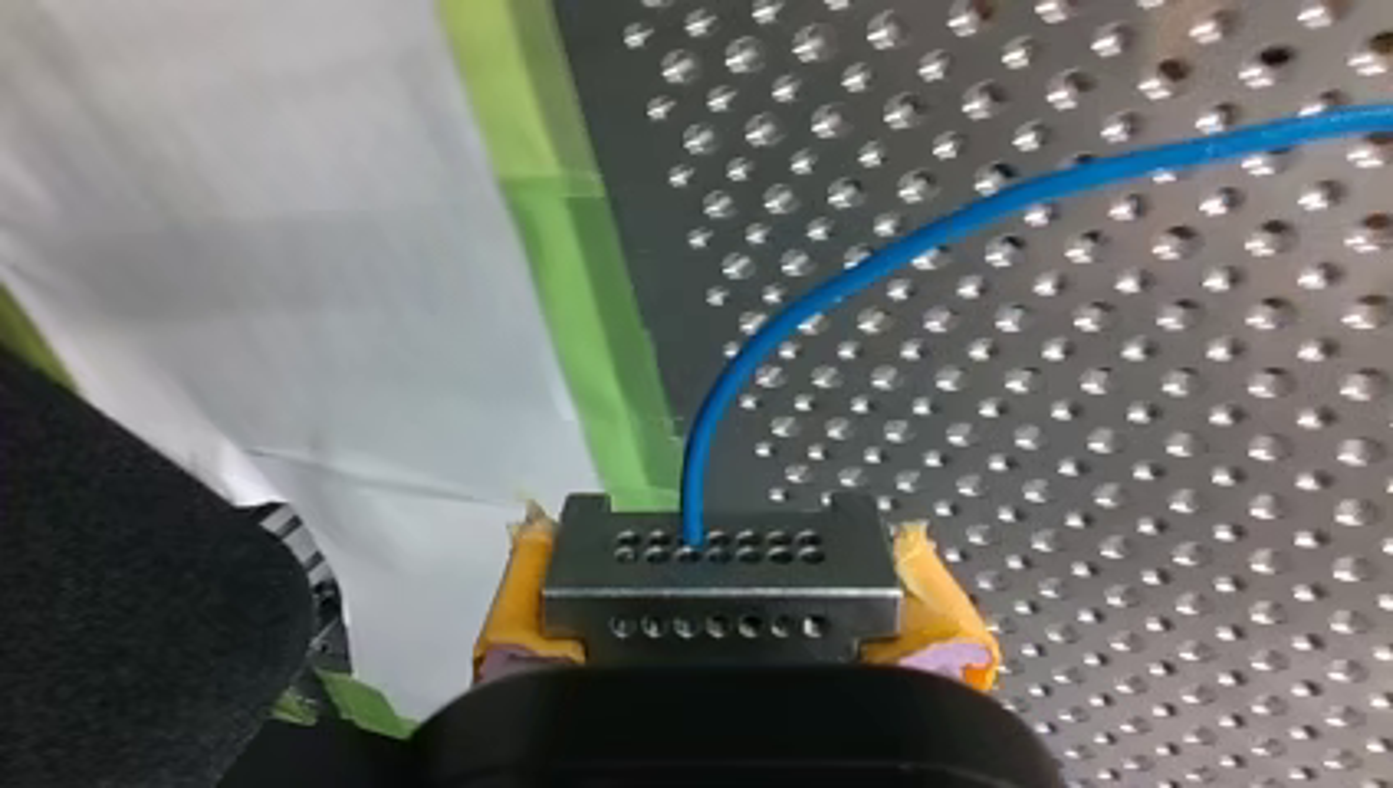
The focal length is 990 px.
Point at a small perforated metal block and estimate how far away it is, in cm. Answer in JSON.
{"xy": [786, 592], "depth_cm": 11.1}
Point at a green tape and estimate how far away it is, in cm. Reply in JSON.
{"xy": [504, 41], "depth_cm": 28.9}
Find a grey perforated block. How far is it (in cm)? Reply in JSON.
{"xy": [1095, 395], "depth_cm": 27.3}
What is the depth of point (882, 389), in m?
0.304
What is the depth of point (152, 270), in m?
0.469
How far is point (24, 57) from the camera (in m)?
0.404
